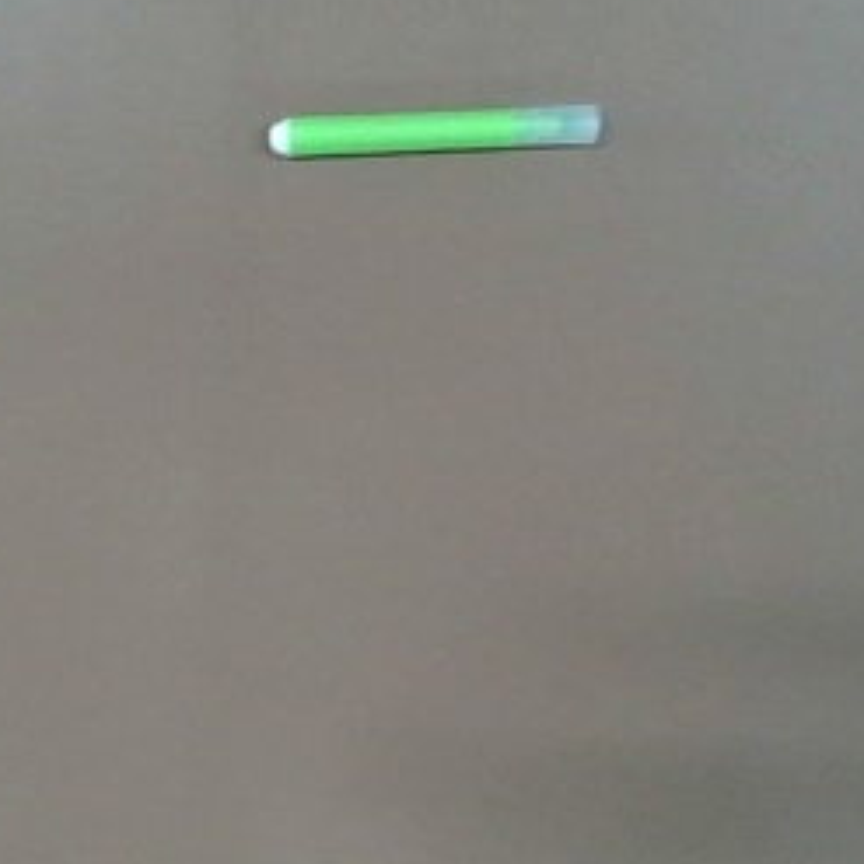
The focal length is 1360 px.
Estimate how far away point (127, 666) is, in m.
0.622
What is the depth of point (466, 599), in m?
0.606
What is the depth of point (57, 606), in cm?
61.7
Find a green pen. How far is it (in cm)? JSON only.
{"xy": [477, 127], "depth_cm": 55.6}
